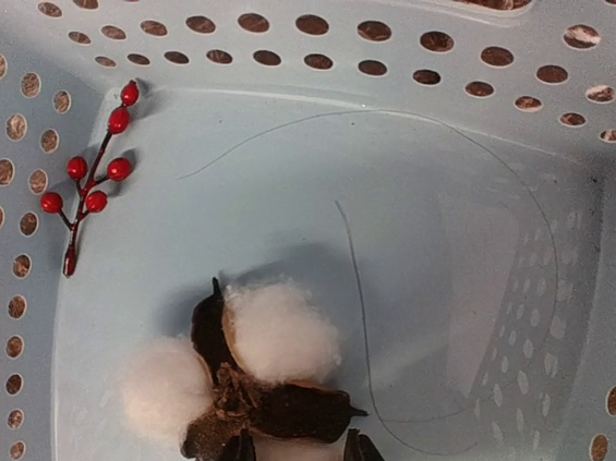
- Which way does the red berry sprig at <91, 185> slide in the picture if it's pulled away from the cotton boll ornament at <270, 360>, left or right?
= left
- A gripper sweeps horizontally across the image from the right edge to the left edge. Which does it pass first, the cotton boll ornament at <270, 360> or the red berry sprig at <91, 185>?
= the cotton boll ornament
